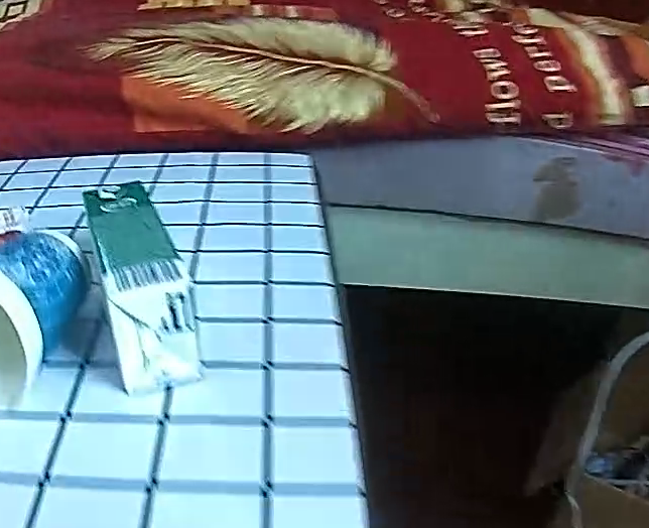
Tell me how far into the scene point [624, 386] sits, measured from the camera.
approx. 33.5 inches
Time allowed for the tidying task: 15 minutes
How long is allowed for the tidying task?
15 minutes
What depth does the camera see point [37, 351] at?
approx. 9.7 inches
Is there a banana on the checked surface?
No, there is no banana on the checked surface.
Guess how far the cardboard box @ [645, 467] is from the lens.
approx. 31.0 inches
If you measured straight from the cardboard box @ [645, 467] to point [246, 114] with a ruler, what would you get?
approx. 28.5 inches
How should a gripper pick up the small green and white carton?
Grip it gently across its narrow sides so the thin carton isn't crushed.
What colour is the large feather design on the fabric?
The feather design is a pale gold or cream colour.
